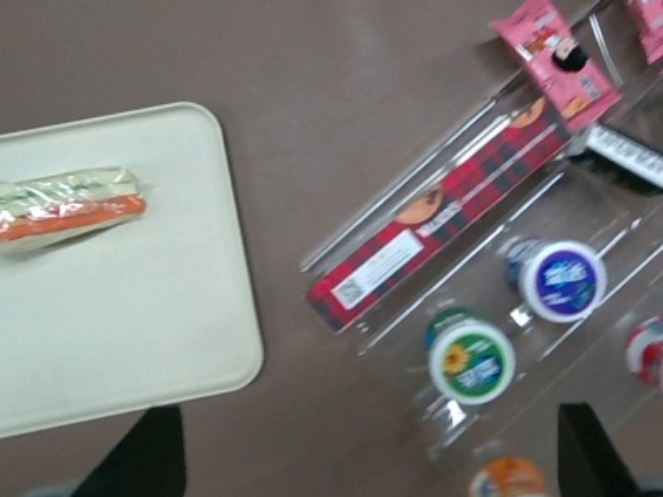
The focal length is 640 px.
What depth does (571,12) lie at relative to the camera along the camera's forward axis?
0.565 meters

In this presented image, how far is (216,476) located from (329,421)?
11.4 centimetres

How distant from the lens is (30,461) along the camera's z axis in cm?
63.2

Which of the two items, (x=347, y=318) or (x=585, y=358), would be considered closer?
(x=347, y=318)

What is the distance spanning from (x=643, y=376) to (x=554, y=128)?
7.50 inches

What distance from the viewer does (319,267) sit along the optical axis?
0.598 m

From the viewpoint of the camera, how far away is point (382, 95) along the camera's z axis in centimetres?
58.6

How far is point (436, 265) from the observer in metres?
0.564

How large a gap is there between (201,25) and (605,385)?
50.7 centimetres

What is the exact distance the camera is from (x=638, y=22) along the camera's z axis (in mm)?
510

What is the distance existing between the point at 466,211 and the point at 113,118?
1.104 feet

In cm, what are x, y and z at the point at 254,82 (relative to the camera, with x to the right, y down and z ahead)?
(-7.1, -15.5, 59.5)

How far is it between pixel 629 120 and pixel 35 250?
1.844 ft

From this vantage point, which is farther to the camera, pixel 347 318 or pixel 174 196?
pixel 174 196

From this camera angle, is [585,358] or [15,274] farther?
[15,274]

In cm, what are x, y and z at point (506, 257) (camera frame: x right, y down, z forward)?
(15.6, 0.8, 56.0)

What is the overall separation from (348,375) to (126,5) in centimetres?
39.8

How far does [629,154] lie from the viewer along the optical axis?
1.416 ft

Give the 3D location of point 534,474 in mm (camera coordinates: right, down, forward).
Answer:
(137, 152, 429)

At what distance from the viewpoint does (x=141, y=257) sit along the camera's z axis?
61.1 centimetres

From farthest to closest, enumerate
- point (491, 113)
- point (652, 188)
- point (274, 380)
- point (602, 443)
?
point (274, 380)
point (491, 113)
point (652, 188)
point (602, 443)

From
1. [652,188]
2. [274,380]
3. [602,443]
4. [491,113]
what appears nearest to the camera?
[602,443]

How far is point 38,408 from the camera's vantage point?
62.7 centimetres
